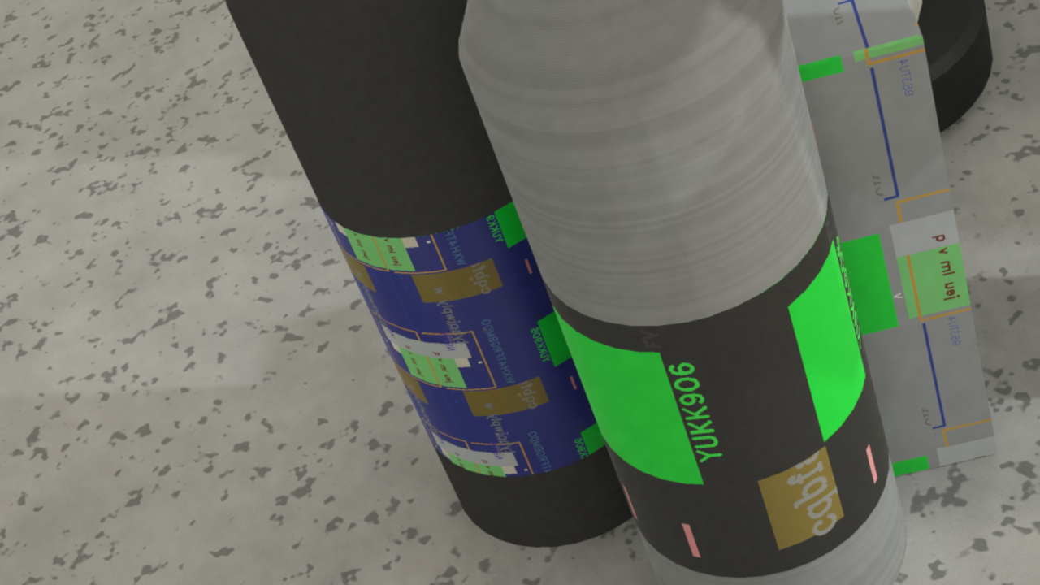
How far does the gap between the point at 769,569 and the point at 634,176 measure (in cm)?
16.7

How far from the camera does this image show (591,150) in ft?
1.61

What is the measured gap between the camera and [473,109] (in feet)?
1.86

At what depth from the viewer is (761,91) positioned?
1.629 feet

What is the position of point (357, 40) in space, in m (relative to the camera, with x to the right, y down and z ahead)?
(-0.046, -0.072, 0.541)

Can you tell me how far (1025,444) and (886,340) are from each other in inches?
3.08

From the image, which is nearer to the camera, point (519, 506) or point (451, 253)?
point (451, 253)

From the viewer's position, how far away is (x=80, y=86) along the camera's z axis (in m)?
1.02

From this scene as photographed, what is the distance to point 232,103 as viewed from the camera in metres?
0.97

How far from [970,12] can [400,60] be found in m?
0.33

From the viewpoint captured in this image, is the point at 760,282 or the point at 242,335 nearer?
the point at 760,282

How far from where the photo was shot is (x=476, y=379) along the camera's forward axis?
0.63 metres

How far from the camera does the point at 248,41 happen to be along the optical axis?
0.56 meters

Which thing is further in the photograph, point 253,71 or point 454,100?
point 253,71

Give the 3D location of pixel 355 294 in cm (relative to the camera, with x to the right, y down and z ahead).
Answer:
(-7.2, 0.1, 82.8)

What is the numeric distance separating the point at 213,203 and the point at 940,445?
1.295 feet

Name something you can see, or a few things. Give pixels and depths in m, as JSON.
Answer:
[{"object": "box", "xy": [894, 224], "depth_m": 0.592}]

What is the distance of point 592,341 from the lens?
551 millimetres
